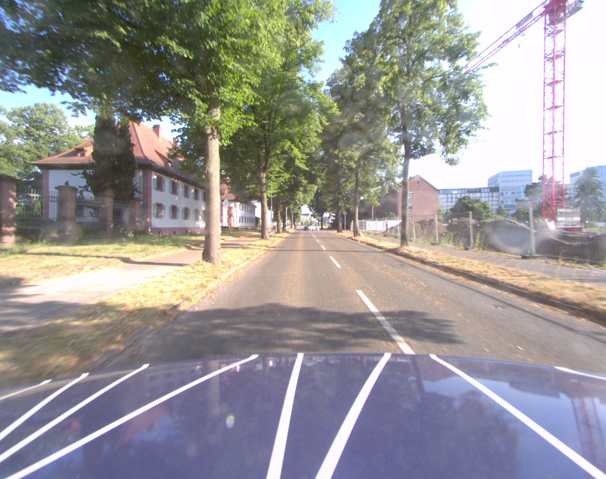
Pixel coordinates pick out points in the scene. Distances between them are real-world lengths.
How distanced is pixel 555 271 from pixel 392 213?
5777cm

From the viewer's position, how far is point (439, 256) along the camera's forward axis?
11.9m

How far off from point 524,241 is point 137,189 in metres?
33.9

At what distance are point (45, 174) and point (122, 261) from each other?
83.9 ft

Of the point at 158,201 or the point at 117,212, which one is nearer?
the point at 117,212

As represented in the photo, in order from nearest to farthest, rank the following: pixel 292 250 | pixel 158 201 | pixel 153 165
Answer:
pixel 292 250 → pixel 153 165 → pixel 158 201

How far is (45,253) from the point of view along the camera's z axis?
1112 centimetres

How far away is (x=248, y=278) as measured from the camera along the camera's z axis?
792cm

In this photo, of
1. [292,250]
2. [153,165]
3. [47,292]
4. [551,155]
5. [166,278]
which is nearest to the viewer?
[47,292]

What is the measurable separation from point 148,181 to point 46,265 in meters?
19.4

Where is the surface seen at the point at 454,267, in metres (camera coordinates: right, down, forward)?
(5.43, 0.99, 9.37)

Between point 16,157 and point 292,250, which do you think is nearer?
point 292,250

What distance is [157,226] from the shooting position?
26.8m

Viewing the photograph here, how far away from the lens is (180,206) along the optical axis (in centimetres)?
3174

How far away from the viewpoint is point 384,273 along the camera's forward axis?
29.4ft

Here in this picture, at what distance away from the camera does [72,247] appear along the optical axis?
13.6 meters

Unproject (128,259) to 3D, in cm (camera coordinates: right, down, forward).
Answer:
(-684, 75, 1009)

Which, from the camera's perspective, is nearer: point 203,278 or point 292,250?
point 203,278

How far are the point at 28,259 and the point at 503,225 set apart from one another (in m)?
32.7

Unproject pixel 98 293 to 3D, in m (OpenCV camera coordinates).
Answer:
(-4.65, 1.21, 5.88)

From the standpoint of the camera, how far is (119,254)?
35.8 ft

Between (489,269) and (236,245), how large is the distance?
1440 centimetres

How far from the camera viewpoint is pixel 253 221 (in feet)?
257
